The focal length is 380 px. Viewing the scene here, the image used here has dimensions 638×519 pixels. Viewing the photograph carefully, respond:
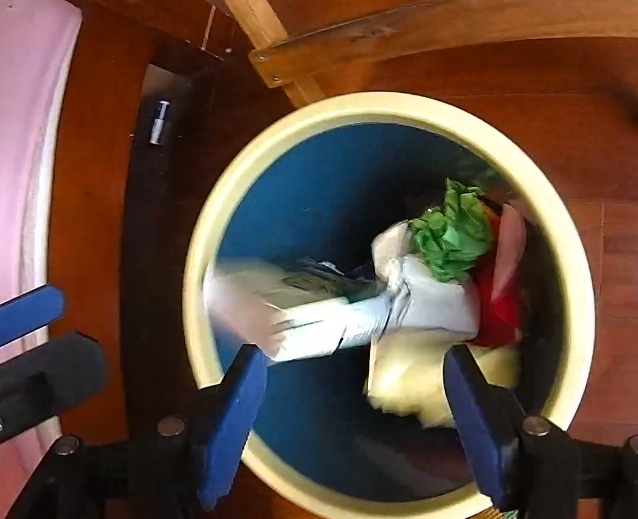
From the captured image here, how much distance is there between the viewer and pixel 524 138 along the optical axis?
386mm

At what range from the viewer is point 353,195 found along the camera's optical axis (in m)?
0.297

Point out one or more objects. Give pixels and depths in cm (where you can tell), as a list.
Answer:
- blurred white carton (298, 318)
- yellow wad (403, 380)
- red box (499, 306): 24.7 cm

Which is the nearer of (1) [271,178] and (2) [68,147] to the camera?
(1) [271,178]

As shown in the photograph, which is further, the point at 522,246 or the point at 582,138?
the point at 582,138

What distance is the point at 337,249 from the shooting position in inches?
13.04

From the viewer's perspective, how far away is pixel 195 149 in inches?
26.16

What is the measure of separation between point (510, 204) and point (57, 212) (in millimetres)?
519

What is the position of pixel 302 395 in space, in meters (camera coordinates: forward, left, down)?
(0.285, 0.014, 0.106)

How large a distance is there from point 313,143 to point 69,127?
1.316ft

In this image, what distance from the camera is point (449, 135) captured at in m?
0.190

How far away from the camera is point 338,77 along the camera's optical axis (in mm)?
519

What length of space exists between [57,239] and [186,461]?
1.580ft

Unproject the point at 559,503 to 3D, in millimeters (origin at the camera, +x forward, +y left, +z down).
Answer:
(50, -43, 47)

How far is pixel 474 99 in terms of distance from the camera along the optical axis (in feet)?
1.371

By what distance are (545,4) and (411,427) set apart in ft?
1.203

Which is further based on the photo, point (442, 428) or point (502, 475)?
point (442, 428)

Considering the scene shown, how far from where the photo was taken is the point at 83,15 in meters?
0.382
